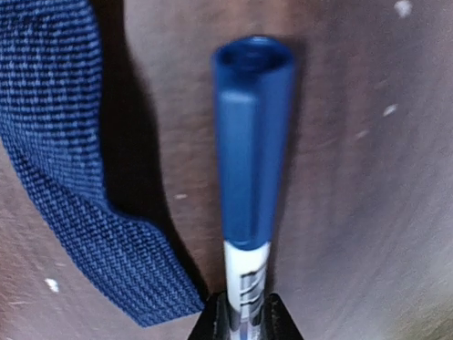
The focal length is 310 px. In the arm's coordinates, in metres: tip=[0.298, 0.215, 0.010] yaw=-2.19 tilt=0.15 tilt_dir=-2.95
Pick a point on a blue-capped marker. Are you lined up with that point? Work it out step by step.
Blue-capped marker: pixel (254, 67)
Where the gripper would land: (244, 306)
Offset right in the picture ≈ 0.003 m
Offset up in the picture ≈ 0.078 m
Picture right, in the arm's axes = (cos(yaw), sin(yaw)) = (cos(-2.19), sin(-2.19)) = (-0.580, -0.814)
Picture up, in the arm's axes = (-sin(yaw), cos(yaw)) = (0.814, -0.580)
Move = offset right × picture right + offset up × picture up = 0.003 × (-0.580, -0.814) + 0.078 × (0.814, -0.580) = (0.062, -0.048) m
Goal = tip + move = (0.298, 0.215) + (0.062, -0.048) = (0.360, 0.167) m
Distance to move = √(0.062² + (-0.048)²) = 0.078 m
Lined up (within 0.02 m)? 0.078 ≥ 0.02, so no
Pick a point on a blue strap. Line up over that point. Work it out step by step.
Blue strap: pixel (41, 65)
Where the gripper would land: (244, 306)
Offset right in the picture ≈ -0.033 m
Offset up in the picture ≈ 0.083 m
Picture right, in the arm's axes = (cos(yaw), sin(yaw)) = (cos(-2.19), sin(-2.19)) = (-0.580, -0.814)
Picture up, in the arm's axes = (-sin(yaw), cos(yaw)) = (0.814, -0.580)
Move = offset right × picture right + offset up × picture up = -0.033 × (-0.580, -0.814) + 0.083 × (0.814, -0.580) = (0.087, -0.021) m
Goal = tip + move = (0.298, 0.215) + (0.087, -0.021) = (0.385, 0.194) m
Distance to move = √(0.087² + (-0.021)²) = 0.089 m
Lined up before the move (within 0.02 m)? 0.089 ≥ 0.02, so no
